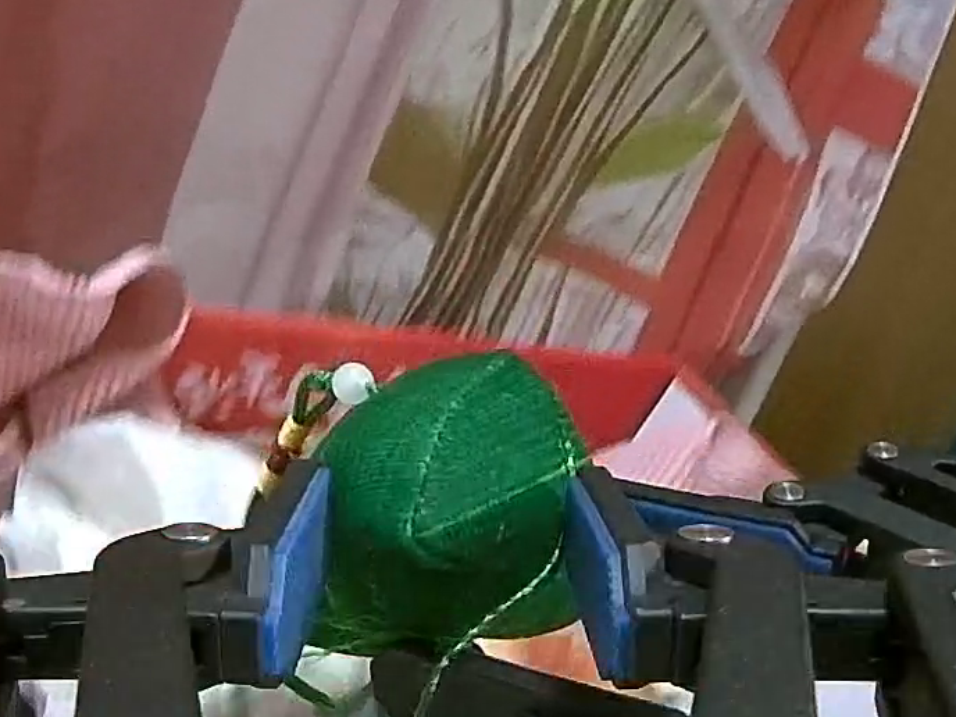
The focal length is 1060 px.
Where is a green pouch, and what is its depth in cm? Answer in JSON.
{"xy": [464, 510], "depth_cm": 13.4}
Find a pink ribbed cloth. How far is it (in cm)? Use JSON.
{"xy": [45, 374], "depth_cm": 26.5}
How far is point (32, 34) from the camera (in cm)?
37.4
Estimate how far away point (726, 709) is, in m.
0.070
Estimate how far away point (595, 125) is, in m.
0.508
